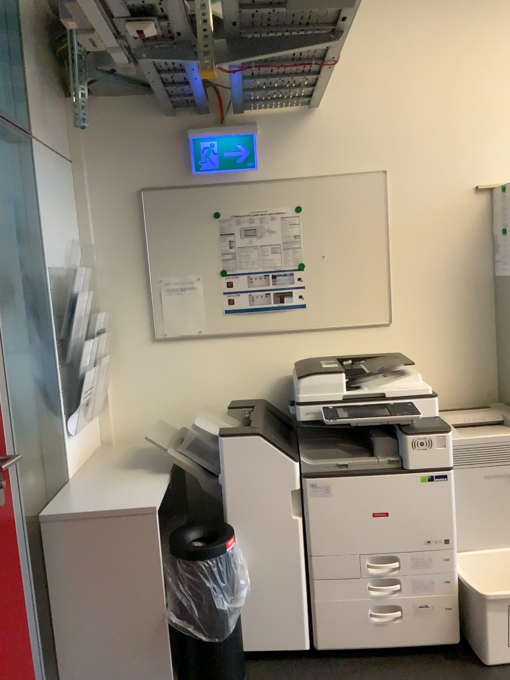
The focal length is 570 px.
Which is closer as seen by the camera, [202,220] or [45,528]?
[45,528]

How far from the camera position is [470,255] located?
2.81 meters

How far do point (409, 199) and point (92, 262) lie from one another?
1589 mm

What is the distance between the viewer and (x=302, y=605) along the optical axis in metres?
2.27

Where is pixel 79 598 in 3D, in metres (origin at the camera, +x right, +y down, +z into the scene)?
(-0.63, 0.96, 2.06)

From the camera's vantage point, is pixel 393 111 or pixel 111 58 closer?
pixel 111 58

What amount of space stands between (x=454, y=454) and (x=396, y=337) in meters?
0.68

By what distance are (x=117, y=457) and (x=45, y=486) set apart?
45cm

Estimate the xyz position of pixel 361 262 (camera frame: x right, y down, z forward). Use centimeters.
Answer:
(53, -34, 280)

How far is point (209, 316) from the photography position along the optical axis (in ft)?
9.29

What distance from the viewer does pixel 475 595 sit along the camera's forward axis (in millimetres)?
2195

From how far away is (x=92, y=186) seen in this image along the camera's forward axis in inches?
109

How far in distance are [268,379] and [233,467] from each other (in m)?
0.73

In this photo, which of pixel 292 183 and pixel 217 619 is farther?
pixel 292 183

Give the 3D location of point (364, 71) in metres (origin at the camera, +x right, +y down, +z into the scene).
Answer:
(0.53, -1.26, 2.73)

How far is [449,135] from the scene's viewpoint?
108 inches

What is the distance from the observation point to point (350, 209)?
2.78 metres

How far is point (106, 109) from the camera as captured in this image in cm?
274

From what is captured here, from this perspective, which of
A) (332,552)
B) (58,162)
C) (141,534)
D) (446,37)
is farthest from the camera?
(446,37)

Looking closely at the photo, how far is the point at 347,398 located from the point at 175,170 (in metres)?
1.39

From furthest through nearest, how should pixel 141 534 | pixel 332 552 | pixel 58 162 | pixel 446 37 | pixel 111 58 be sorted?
pixel 446 37 > pixel 58 162 > pixel 332 552 > pixel 141 534 > pixel 111 58

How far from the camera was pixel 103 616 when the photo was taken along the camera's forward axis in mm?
2066

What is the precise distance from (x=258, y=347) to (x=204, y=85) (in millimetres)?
1239
